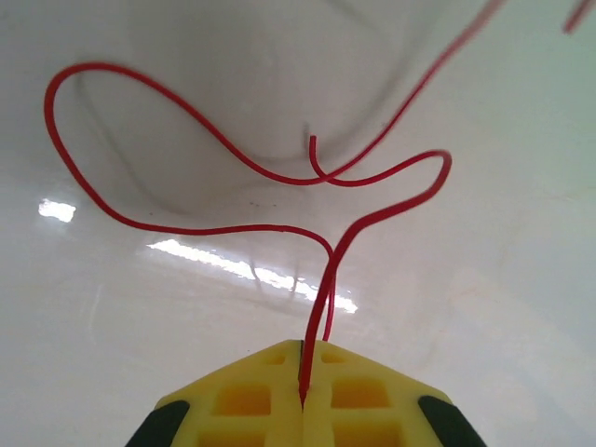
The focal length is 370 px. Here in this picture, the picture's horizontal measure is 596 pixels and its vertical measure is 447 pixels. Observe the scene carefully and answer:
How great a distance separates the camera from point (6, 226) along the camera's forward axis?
3.94 inches

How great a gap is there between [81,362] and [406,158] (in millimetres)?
130

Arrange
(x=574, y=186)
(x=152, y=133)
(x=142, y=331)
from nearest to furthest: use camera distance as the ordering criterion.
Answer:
(x=152, y=133) < (x=142, y=331) < (x=574, y=186)

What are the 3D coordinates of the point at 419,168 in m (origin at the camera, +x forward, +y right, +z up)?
(0.125, 0.042, 0.019)

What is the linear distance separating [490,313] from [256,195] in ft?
0.408

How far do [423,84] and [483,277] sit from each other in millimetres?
89

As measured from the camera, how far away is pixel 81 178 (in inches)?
3.93

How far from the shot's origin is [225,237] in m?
0.118

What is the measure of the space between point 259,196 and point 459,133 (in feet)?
0.233

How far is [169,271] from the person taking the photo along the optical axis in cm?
11.8

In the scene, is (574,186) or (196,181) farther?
(574,186)

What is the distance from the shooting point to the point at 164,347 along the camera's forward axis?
13.0 cm

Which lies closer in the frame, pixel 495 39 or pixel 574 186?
pixel 495 39

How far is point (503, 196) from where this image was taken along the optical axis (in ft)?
0.459

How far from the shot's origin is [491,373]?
0.613ft

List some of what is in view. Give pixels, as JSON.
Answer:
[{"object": "thin red cable", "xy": [205, 228]}]

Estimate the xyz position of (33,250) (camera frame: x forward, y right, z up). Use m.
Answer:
(0.105, -0.077, -0.008)

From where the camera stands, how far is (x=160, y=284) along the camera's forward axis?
0.119 meters
